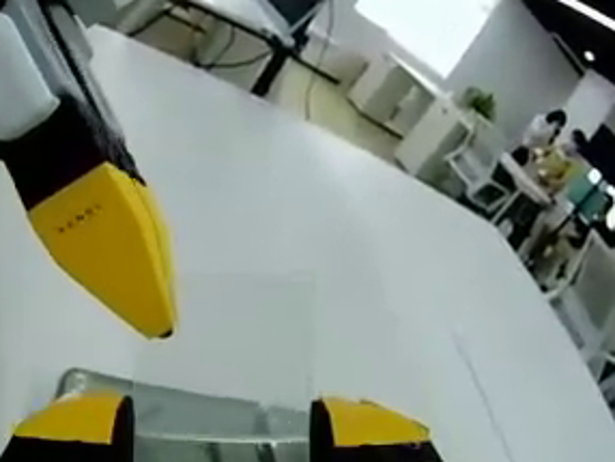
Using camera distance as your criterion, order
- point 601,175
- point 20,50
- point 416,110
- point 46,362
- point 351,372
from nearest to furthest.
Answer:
point 20,50 < point 46,362 < point 351,372 < point 601,175 < point 416,110

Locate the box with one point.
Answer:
(177,426)

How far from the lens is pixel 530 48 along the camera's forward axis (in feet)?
17.294

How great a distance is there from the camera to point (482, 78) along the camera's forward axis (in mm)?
5364

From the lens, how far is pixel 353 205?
0.676m

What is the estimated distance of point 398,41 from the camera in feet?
15.973

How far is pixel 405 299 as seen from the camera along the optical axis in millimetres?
557

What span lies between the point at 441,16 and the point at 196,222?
5355 mm

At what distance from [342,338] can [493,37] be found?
5.823m

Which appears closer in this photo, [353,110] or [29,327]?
[29,327]

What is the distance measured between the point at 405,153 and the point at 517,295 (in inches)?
126.65

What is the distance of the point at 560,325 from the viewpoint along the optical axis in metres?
0.968

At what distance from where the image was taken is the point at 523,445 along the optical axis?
48.2cm

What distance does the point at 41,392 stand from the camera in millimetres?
208

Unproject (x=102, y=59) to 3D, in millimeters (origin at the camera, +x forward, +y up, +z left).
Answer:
(536, 233, 272)

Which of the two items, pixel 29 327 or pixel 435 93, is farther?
pixel 435 93

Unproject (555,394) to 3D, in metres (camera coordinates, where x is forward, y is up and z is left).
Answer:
(0.657, -0.278, -0.432)

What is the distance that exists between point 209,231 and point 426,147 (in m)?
3.594
